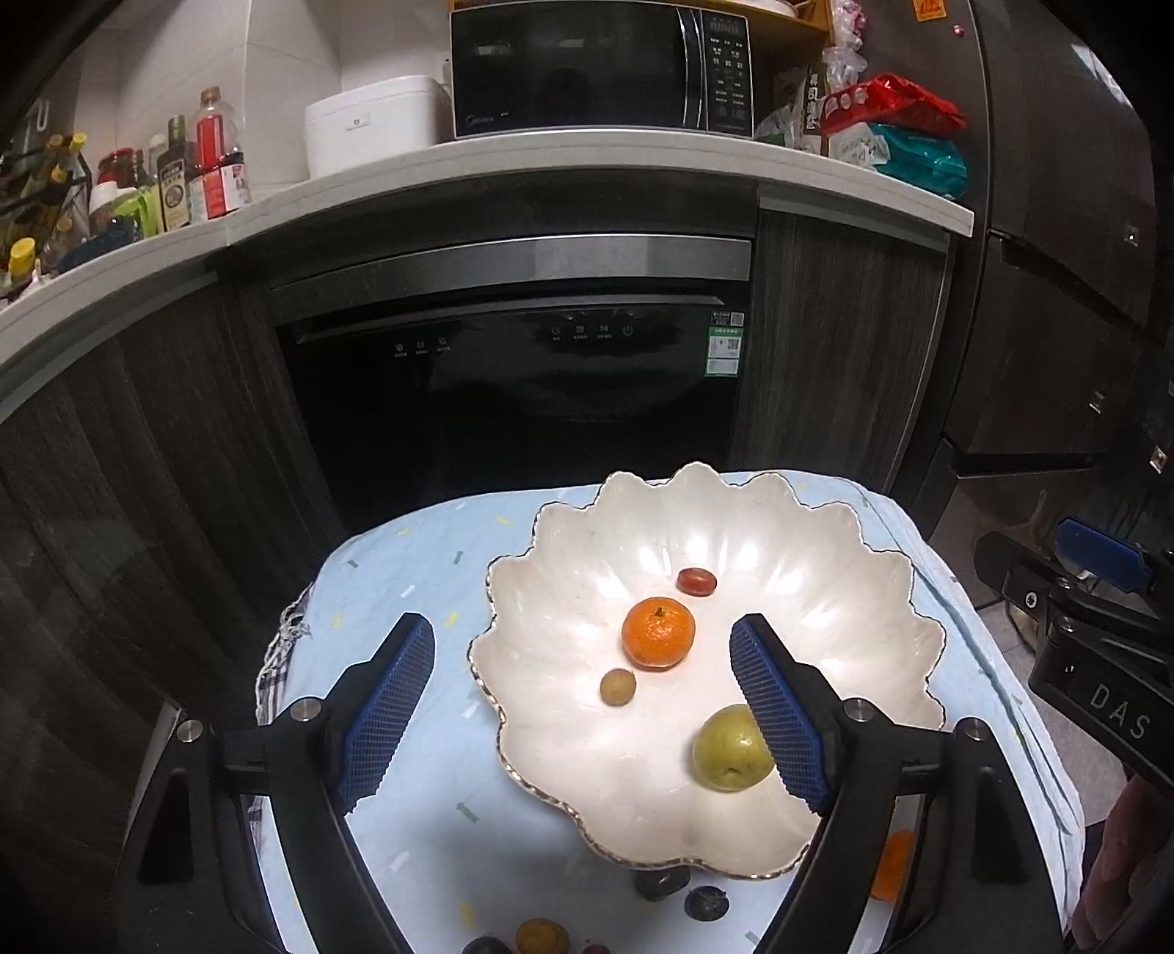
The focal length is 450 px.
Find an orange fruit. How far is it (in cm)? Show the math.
Location: (658, 630)
Edge pixels: (621, 632), (695, 632)
Size in the image = 695 - 621 = 74 px
Real size: about 4.6 cm
Depth = focal length * real size / size in the image = 450 * 4.6 / 74 = 28.0 cm
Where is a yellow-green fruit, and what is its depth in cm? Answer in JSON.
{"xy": [731, 756], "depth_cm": 18.9}
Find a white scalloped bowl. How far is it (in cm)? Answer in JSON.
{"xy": [797, 564], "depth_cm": 30.9}
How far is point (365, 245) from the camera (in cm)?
39.9
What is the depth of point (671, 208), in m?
0.40
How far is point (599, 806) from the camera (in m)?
0.18
